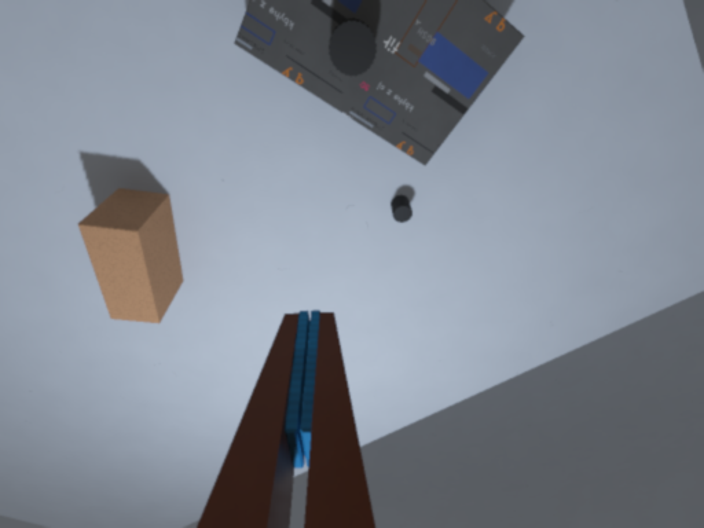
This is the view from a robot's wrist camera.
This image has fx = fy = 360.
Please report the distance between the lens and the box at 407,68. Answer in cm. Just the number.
25.4

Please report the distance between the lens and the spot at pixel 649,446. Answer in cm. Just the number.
206.8

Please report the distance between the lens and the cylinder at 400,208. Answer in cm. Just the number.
35.7

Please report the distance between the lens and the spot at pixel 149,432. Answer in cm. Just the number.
65.0

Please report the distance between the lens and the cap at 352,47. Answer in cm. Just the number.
22.5

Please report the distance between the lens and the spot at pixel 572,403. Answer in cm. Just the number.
179.8

